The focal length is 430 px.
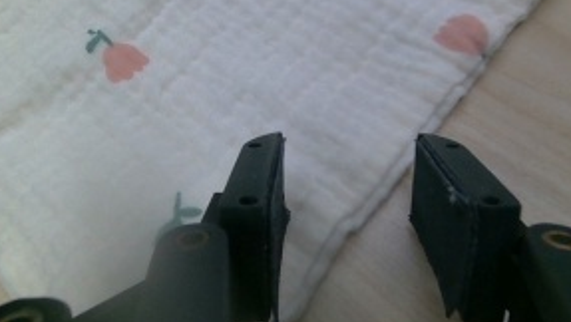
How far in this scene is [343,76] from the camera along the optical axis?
131 mm

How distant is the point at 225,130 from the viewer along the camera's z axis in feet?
0.43

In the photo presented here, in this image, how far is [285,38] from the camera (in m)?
0.14

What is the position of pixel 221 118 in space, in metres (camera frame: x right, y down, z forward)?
(-0.019, -0.013, 0.134)

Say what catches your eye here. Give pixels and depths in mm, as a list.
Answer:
- cloth (190, 24): 150 mm

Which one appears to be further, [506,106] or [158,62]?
[158,62]

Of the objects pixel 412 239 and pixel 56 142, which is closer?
pixel 412 239

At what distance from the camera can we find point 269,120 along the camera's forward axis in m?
0.13

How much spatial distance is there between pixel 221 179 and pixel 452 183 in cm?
5.7

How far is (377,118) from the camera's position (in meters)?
0.12

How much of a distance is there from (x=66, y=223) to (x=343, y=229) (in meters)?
0.08

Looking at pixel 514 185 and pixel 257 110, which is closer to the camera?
pixel 514 185

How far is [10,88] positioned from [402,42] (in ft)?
0.44

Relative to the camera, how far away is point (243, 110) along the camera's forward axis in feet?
0.44

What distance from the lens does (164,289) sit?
0.06 meters

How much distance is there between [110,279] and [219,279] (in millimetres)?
54

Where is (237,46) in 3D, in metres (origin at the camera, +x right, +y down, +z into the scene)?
(-0.016, -0.038, 0.143)

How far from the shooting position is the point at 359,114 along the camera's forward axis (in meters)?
0.12
